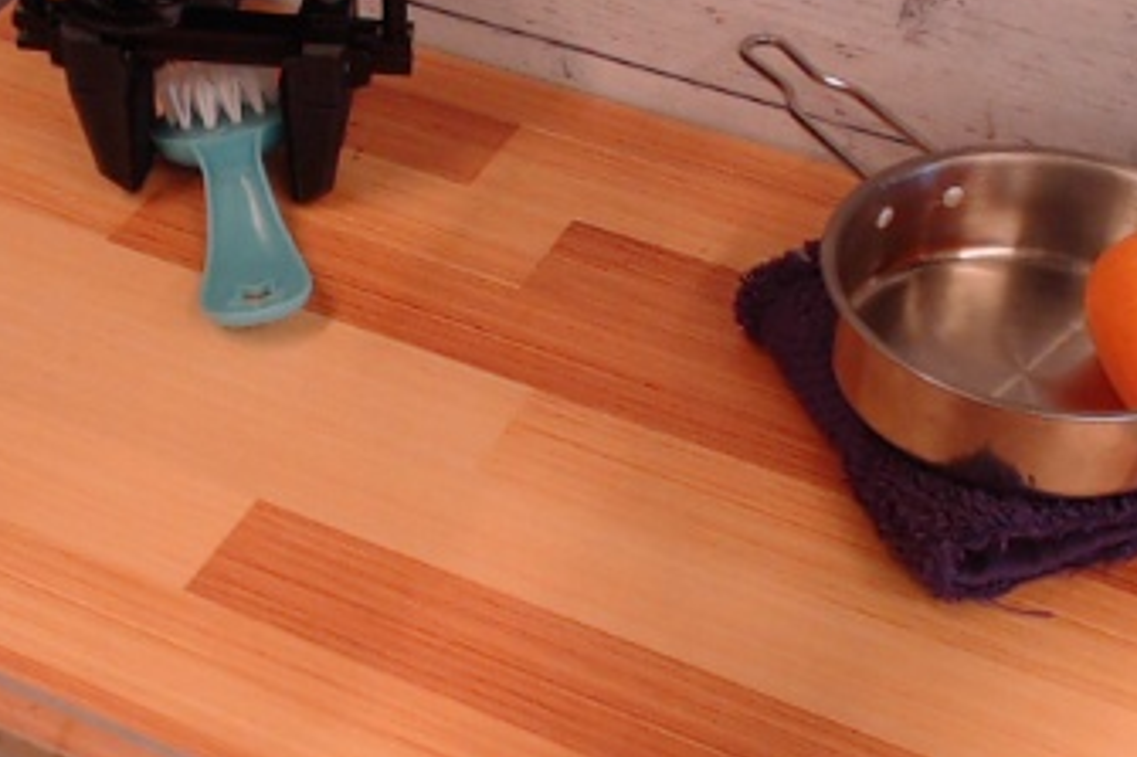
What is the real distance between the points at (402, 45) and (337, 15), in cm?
1.8
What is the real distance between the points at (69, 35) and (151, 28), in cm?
2.0
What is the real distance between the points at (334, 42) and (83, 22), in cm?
6.2
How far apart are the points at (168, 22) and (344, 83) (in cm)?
4.7
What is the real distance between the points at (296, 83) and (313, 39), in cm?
1.2
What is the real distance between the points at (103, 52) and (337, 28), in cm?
5.8
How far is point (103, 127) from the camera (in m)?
0.529
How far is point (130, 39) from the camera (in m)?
0.520
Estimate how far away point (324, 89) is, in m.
0.515
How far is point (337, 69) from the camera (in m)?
0.511
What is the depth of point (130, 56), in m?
0.523
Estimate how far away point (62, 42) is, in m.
0.510
